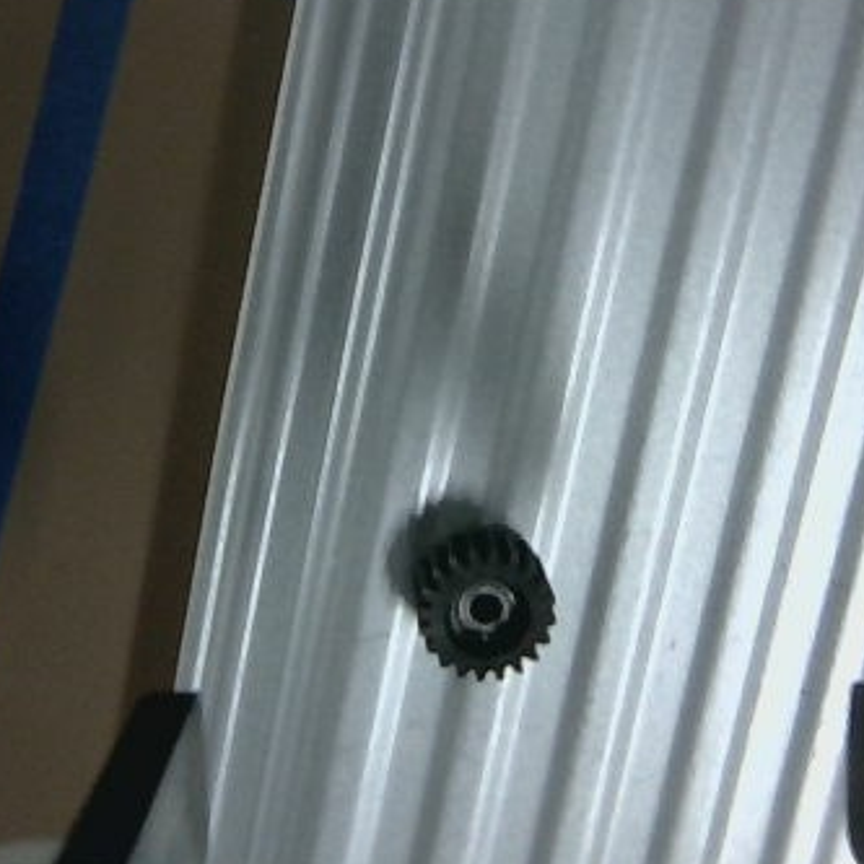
Tool tip moves 1.5 in along its heading. Still short of the small black toothed bearing gear located at (481, 579) afterwards? no
Could you tell me the side and height adjustment to line the gripper up with the small black toothed bearing gear located at (481, 579) (inches)? left 0.2 in, up 0.5 in
